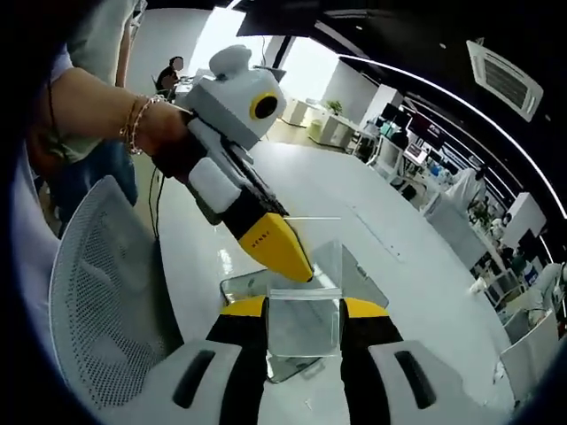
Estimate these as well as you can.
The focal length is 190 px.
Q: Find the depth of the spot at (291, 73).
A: about 366.0 centimetres
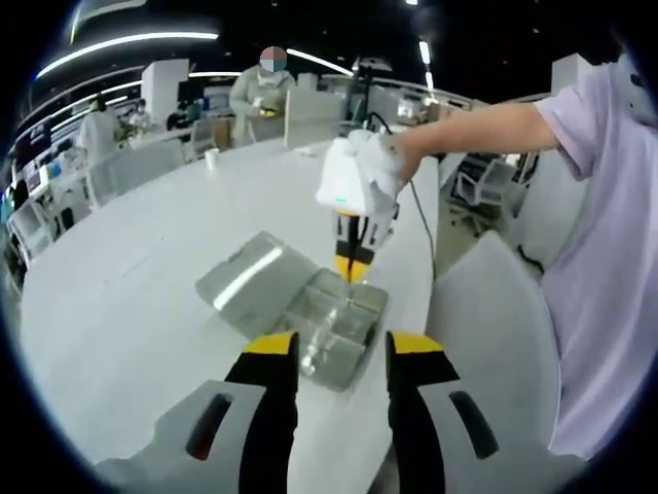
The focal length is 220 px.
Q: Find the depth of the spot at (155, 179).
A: about 75.4 centimetres
